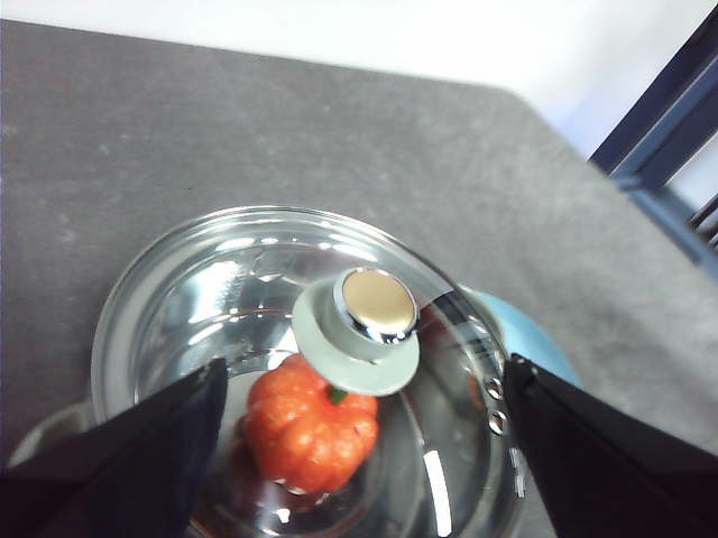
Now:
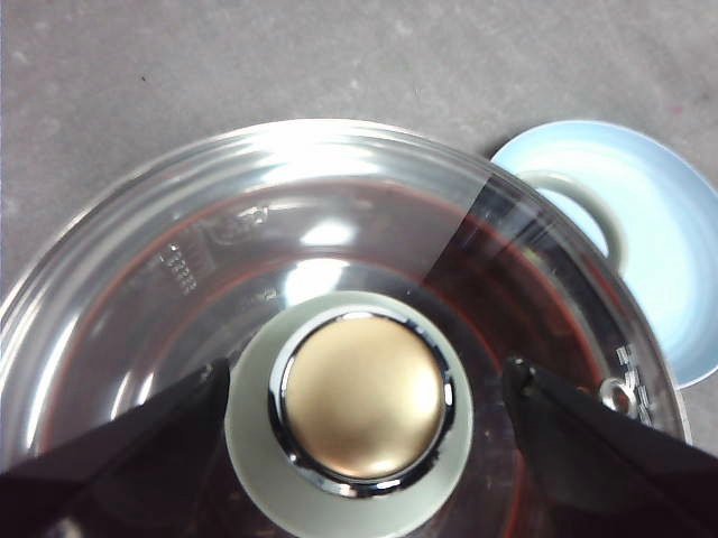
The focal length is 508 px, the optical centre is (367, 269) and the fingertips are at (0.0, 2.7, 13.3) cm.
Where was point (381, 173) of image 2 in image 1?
[377, 262]
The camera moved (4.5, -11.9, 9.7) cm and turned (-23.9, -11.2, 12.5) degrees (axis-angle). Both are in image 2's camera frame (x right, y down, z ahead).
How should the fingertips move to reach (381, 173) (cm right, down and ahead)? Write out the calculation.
In image 1: (377, 262)
Lens distortion: small
Corrected for the turn = (377, 262) rotated by (23.9, 11.2, -12.5) degrees = (458, 19)
Disparity in y = 19 − 173 = -154 px
Pixels from centre = 19 − 269 = -250 px
Depth = (focal length × move down − pixels from centre × move ahead) / disparity = (508 × (-11.9) − (-250) × 9.7) / (-154) = (-6045.2 − (-2425)) / (-154) = -3620.2 / (-154) = 23.5 cm
Right of the camera = (x − centre x) × depth / focal length = (381 − 367) × 23.5 / 508 = 0.6 cm
Down from the camera = (y − centre y) × depth / focal length = (173 − 269) × 23.5 / 508 = -4.4 cm
From the fingertips = (right, down, depth) − fingertips = (0.6, -4.4, 23.5) − (0.0, 2.7, 13.3) = (0.6, -7.1, 10.2) cm
Would the fingertips close on that exact spot? no
